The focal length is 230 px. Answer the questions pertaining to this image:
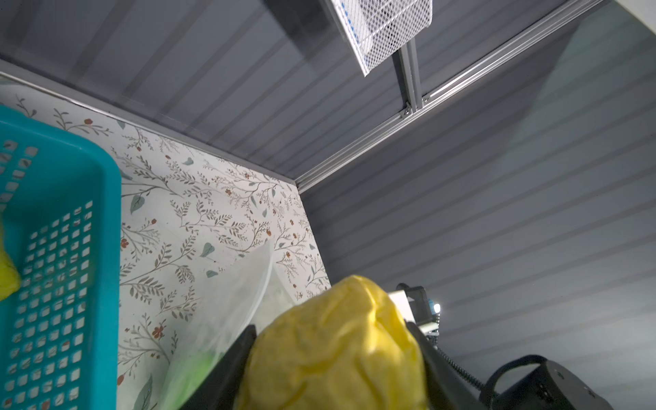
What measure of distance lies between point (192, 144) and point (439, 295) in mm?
693

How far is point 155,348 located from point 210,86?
388 mm

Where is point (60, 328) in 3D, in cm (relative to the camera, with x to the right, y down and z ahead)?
(-20.4, 8.8, 17.5)

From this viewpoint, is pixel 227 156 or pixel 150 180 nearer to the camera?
pixel 150 180

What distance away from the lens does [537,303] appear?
53.5 centimetres

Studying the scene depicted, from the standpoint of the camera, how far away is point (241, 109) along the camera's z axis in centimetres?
48.6

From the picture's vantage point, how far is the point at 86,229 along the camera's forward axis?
0.659 ft

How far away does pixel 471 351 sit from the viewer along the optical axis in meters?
0.578

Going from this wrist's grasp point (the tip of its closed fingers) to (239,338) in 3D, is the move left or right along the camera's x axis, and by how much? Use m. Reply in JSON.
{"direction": "left", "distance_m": 0.031}

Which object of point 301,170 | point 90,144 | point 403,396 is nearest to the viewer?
point 403,396

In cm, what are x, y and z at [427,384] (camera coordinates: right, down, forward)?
(3.0, 5.1, 6.9)

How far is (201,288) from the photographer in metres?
0.353

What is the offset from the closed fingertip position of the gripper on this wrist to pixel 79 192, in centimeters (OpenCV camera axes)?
(-23.2, -6.2, 12.0)

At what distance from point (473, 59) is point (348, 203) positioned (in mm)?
508

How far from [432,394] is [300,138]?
631 mm

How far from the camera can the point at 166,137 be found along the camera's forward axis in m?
0.422

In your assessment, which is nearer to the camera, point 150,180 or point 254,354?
point 254,354

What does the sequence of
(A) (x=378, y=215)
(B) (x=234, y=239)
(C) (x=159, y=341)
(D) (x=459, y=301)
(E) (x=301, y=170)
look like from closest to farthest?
(C) (x=159, y=341), (B) (x=234, y=239), (D) (x=459, y=301), (A) (x=378, y=215), (E) (x=301, y=170)

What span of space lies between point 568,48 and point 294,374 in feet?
2.906

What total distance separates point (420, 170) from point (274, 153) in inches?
17.11

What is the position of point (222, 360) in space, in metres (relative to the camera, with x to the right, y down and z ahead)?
(-0.033, 0.046, 0.073)

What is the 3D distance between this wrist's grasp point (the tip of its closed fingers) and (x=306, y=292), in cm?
50.9

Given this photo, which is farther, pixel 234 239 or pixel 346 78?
pixel 346 78

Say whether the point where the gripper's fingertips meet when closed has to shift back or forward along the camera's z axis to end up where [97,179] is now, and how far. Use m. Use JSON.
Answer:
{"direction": "forward", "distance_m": 0.118}

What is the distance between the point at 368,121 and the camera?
69.8 cm

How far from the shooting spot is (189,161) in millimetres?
439

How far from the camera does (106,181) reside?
0.212 metres
